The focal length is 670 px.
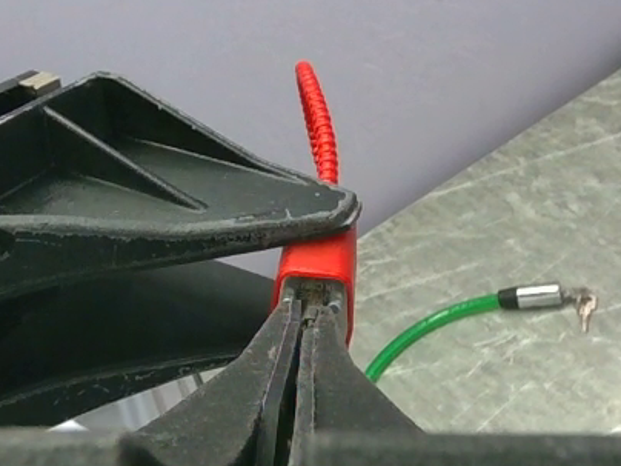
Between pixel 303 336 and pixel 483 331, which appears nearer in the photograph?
pixel 303 336

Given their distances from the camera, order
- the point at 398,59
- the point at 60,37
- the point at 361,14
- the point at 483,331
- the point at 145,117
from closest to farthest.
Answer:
the point at 145,117, the point at 60,37, the point at 483,331, the point at 361,14, the point at 398,59

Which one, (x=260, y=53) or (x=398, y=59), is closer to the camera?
(x=260, y=53)

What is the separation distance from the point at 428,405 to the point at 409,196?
30.9 centimetres

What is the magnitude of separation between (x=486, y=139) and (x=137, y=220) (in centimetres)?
75.9

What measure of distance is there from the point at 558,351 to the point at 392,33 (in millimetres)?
369

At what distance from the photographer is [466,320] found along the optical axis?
0.659 meters

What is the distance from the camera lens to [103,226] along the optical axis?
141mm

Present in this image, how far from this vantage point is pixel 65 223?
0.138 metres

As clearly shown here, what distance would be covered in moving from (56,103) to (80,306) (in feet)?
0.177

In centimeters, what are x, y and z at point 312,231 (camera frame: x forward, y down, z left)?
(15.4, 0.0, -0.1)

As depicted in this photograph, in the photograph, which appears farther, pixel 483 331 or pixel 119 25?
pixel 483 331

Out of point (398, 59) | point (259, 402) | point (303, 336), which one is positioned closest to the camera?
point (259, 402)

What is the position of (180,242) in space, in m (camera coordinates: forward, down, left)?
(0.148, 0.002, 0.028)

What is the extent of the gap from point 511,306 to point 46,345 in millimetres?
543

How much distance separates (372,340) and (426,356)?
6.2 centimetres

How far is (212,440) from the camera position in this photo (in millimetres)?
75

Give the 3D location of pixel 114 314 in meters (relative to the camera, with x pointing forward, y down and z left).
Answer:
(0.180, 0.022, 0.052)

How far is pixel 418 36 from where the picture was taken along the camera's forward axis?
73.2 cm

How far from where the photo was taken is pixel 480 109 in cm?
82.1

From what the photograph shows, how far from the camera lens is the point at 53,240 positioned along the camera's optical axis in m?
0.138

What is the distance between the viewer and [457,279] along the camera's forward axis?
0.699m

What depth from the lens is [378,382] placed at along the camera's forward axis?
2.122 ft
